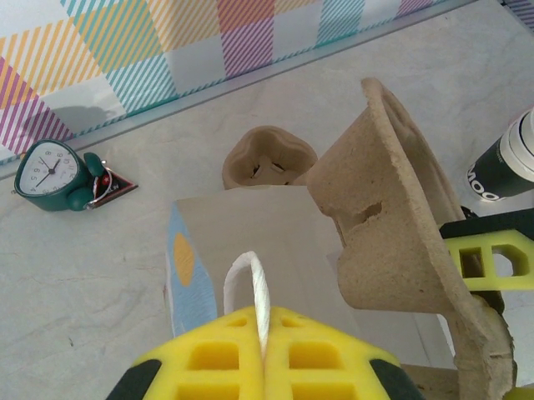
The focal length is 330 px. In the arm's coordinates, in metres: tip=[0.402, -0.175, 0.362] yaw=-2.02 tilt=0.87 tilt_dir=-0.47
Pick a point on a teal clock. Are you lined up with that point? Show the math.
Teal clock: pixel (51, 171)
Going straight down, the gripper lands at: (255, 339)
Gap right in the picture ≈ -0.268 m
Gap up in the picture ≈ 0.202 m
Picture right, in the arm's axes = (cos(yaw), sin(yaw)) = (cos(-2.02), sin(-2.02)) = (-0.434, -0.901)
Picture up, in the arm's axes = (-sin(yaw), cos(yaw)) = (0.901, -0.434)
Move = gap right × picture right + gap up × picture up = -0.268 × (-0.434, -0.901) + 0.202 × (0.901, -0.434) = (0.298, 0.154) m
Goal = tip + move = (0.402, -0.175) + (0.298, 0.154) = (0.700, -0.021) m
Distance to move = √(0.298² + 0.154²) = 0.335 m
Lined up (within 0.02 m)? 0.335 ≥ 0.02, so no
